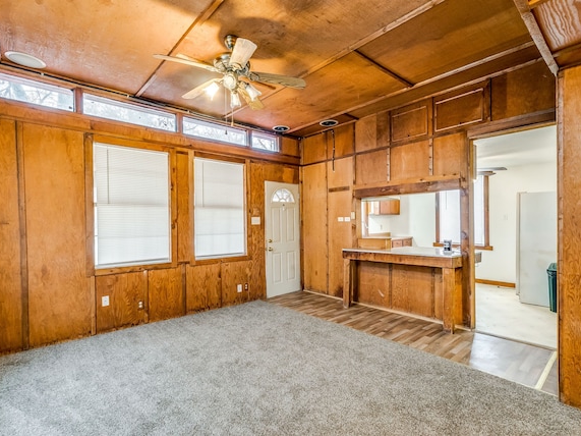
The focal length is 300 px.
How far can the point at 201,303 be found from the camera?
4768 mm

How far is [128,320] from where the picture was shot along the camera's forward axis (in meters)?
4.10

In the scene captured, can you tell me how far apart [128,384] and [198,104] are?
3.60 metres

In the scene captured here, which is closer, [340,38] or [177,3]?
[177,3]

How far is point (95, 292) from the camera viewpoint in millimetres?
3849

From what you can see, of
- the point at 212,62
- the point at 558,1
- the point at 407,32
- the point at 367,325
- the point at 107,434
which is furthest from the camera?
the point at 367,325

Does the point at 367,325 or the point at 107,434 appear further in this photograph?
the point at 367,325

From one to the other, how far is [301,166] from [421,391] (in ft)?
14.8

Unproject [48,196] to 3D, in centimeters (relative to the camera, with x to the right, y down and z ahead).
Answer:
(-285, -26, 358)

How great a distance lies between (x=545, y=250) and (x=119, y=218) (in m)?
6.55

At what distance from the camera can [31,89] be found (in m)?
3.50

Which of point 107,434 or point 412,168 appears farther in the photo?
point 412,168

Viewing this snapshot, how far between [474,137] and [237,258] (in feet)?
12.9

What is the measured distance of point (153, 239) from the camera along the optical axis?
4349 mm

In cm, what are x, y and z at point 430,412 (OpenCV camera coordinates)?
(103, 142, 219)

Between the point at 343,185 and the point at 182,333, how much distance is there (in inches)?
136

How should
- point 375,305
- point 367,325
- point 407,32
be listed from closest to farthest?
point 407,32 < point 367,325 < point 375,305

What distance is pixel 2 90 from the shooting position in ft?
10.9

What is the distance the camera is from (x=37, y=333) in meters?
3.49

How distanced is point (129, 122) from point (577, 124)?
479 cm

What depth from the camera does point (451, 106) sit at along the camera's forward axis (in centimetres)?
399

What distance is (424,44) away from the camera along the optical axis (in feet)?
9.55

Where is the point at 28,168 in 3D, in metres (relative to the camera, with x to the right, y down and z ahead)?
(-2.97, -0.56, 3.46)
